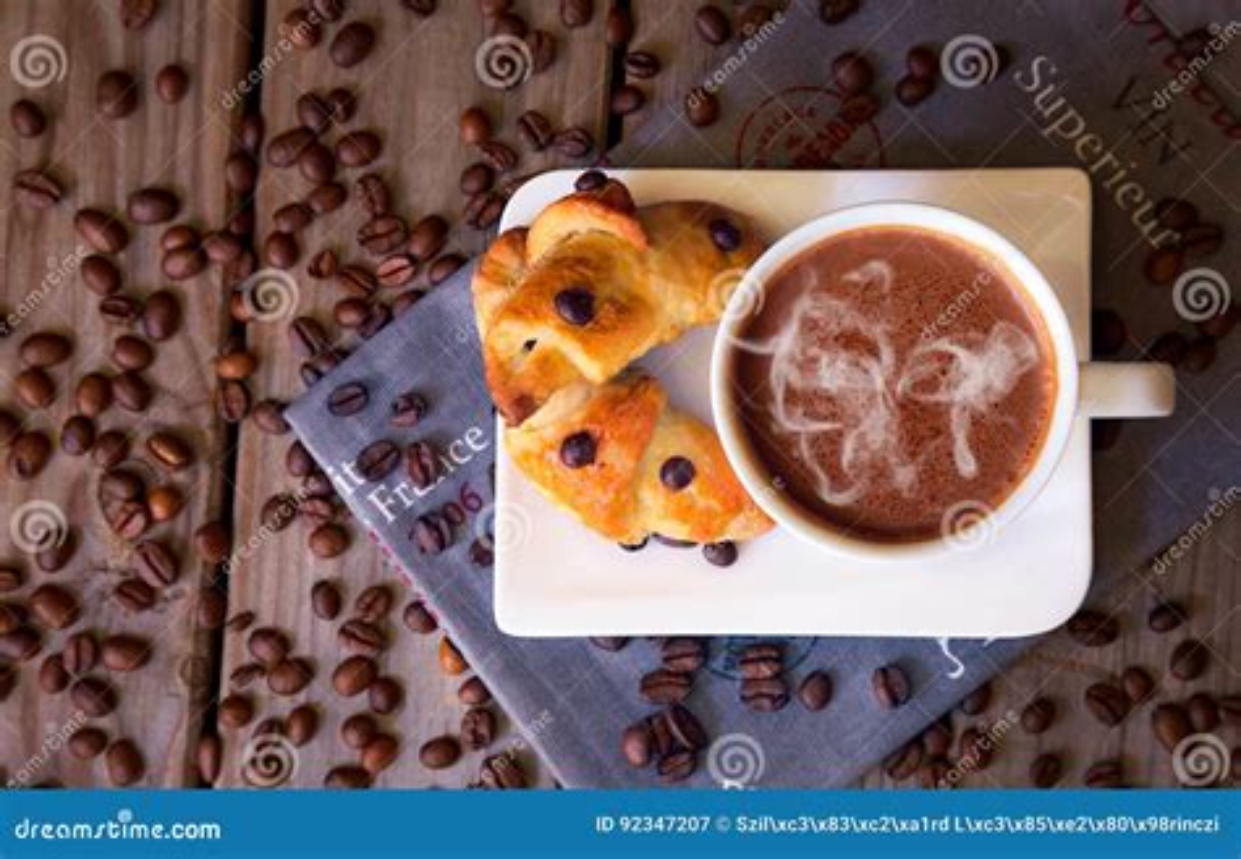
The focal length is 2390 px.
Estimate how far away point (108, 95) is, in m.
0.684
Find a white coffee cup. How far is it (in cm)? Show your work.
Pixel: (1038, 292)
Endpoints: (713, 381), (1169, 370)
Span in the image = sqrt((1169 - 713)^2 + (381 - 370)^2) = 456 px
Real span: about 10.7 cm
Depth = focal length * real span / span in the image = 2390 * 10.7 / 456 = 56.1 cm
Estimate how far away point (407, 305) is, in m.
0.669
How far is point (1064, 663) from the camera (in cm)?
66.2
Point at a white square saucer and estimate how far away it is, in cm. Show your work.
Pixel: (778, 561)
Endpoints: (517, 635), (1087, 289)
Span in the image = sqrt((1087 - 517)^2 + (635 - 289)^2) = 667 px
Real span: about 17.3 cm
Depth = focal length * real span / span in the image = 2390 * 17.3 / 667 = 62.0 cm
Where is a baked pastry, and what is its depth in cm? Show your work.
Pixel: (600, 289)
Endpoints: (483, 347), (747, 218)
Span in the image = sqrt((747 - 483)^2 + (347 - 218)^2) = 294 px
Real span: about 7.3 cm
Depth = focal length * real span / span in the image = 2390 * 7.3 / 294 = 59.3 cm
